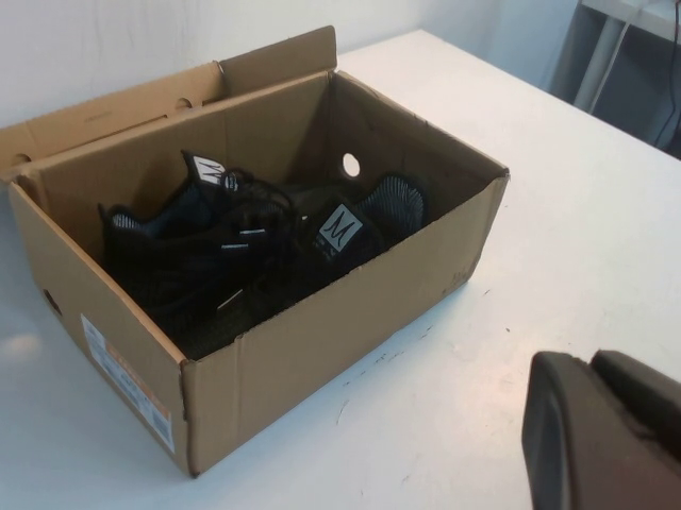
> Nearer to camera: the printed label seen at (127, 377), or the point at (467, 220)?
the printed label seen at (127, 377)
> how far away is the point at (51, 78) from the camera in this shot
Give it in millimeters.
674 mm
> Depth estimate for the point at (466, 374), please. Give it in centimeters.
53.2 cm
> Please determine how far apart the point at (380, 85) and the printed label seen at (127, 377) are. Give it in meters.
0.593 m
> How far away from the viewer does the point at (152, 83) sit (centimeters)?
71.8 cm
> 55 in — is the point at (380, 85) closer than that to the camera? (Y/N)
Y
